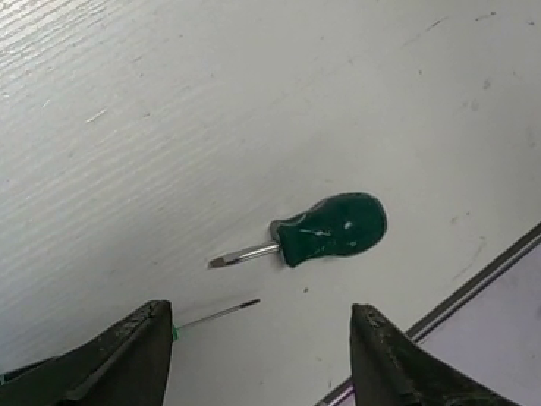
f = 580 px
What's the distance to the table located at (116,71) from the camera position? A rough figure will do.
Approximately 28 cm.

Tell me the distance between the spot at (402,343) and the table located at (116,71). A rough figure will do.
Approximately 22 cm.

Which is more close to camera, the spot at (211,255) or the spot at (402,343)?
The spot at (402,343).

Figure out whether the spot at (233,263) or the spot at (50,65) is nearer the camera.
The spot at (50,65).

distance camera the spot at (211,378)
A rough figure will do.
Approximately 32 cm.

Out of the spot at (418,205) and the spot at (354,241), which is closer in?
The spot at (354,241).

